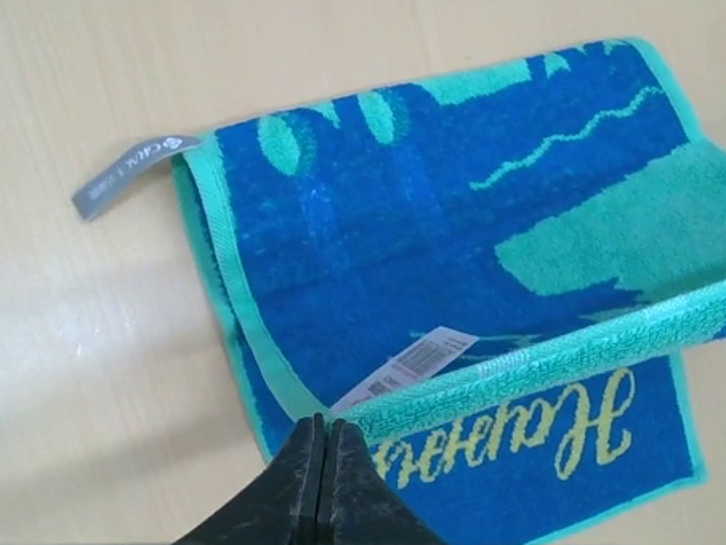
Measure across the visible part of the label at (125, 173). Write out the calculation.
Actual size ≈ 5.6 cm
Edges: (77, 208), (180, 134)
Size in pixels = sqrt((180 - 77)^2 + (208 - 134)^2) = 127 px
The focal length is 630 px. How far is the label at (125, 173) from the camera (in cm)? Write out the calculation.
Depth = focal length * actual size / size in pixels = 630 * 5.6 / 127 = 27.8 cm
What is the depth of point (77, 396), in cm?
27.3
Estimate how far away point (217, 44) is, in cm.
28.9
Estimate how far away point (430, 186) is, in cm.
31.7
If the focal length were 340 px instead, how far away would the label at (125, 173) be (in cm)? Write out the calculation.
Depth = focal length * actual size / size in pixels = 340 * 5.6 / 127 = 15.0 cm
